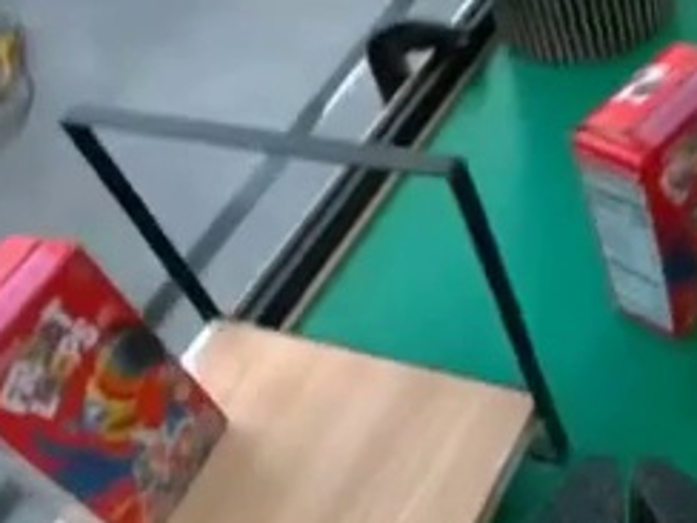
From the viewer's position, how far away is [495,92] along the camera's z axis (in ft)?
2.10

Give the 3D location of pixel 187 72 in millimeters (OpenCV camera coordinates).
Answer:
(-408, -496, 2639)

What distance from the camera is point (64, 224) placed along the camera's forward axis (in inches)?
92.16

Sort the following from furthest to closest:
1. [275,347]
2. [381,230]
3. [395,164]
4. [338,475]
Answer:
[381,230], [275,347], [338,475], [395,164]

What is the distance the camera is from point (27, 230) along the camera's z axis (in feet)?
7.81

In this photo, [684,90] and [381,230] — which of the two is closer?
[684,90]

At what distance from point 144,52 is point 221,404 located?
2485mm

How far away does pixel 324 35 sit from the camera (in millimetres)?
2542

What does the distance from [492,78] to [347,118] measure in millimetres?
1584

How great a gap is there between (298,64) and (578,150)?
84.85 inches

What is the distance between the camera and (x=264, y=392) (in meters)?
0.46

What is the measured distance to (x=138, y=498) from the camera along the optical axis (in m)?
0.41

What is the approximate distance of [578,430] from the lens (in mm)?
428

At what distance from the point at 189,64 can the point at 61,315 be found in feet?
7.80

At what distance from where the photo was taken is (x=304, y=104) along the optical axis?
234.4 cm

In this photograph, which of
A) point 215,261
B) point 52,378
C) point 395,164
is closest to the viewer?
point 395,164

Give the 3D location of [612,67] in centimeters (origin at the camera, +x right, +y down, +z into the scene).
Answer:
(17.8, -13.2, 61.2)

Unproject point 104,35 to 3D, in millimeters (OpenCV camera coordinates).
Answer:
(-690, -655, 2969)

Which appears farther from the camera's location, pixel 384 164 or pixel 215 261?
pixel 215 261

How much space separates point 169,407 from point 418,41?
0.36 metres

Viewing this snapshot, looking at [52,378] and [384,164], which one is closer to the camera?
[384,164]

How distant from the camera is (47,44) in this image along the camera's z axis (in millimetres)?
3056

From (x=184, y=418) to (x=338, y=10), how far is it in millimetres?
2296
